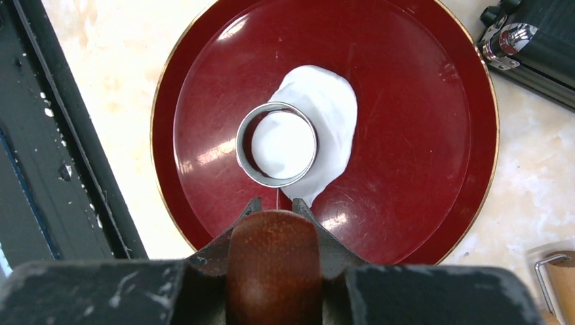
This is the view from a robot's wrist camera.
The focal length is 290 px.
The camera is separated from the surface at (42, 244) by 31 cm.
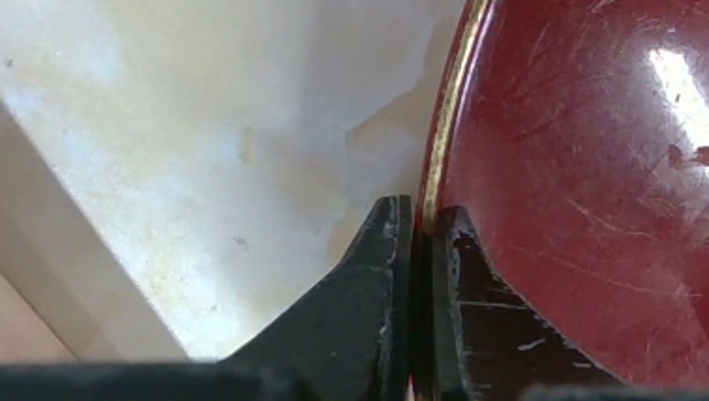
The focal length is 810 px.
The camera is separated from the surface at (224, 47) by 14 cm.
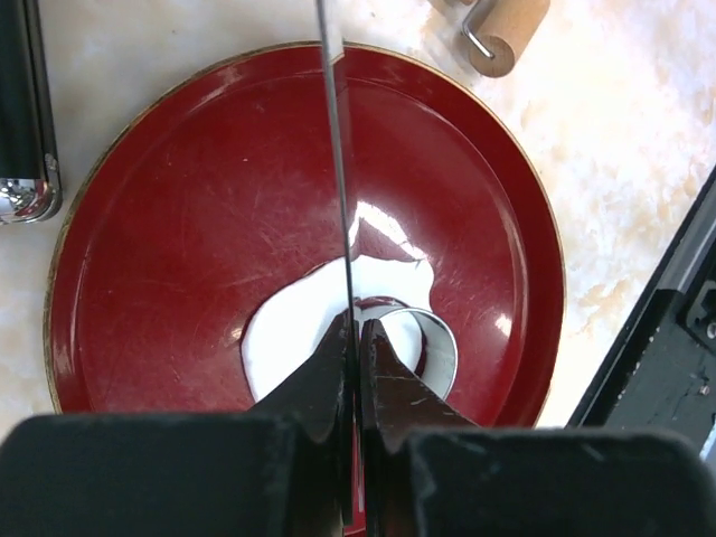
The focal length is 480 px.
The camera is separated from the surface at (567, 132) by 35 cm.
